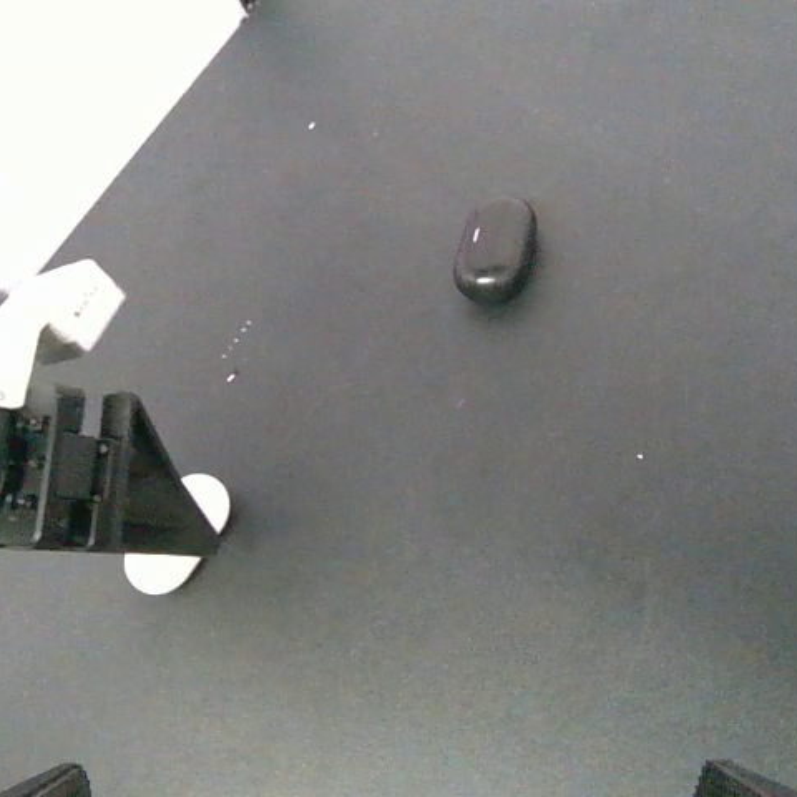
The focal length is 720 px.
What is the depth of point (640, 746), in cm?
25.6
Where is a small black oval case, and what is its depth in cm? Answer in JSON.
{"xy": [502, 228], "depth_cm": 38.2}
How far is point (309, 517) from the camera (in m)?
0.364
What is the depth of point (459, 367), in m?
0.374
